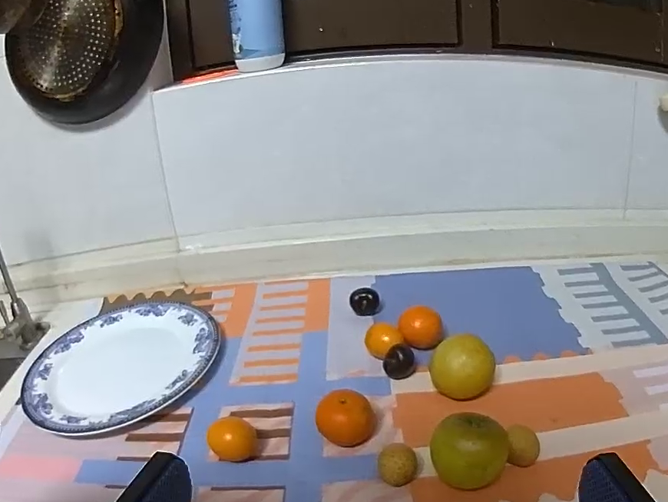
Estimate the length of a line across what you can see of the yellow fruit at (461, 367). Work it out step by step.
True size ≈ 5.1 cm
Opposite edges: (429, 367), (496, 367)
Size in pixels = 496 - 429 = 67 px
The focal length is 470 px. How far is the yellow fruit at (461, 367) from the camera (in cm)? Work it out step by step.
Depth = focal length · true size / size in pixels = 470 · 5.1 / 67 = 35.8 cm
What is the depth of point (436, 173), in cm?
53.5
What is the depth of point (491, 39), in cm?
51.1
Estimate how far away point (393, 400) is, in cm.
36.8
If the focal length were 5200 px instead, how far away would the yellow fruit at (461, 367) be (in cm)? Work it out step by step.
Depth = focal length · true size / size in pixels = 5200 · 5.1 / 67 = 395.8 cm
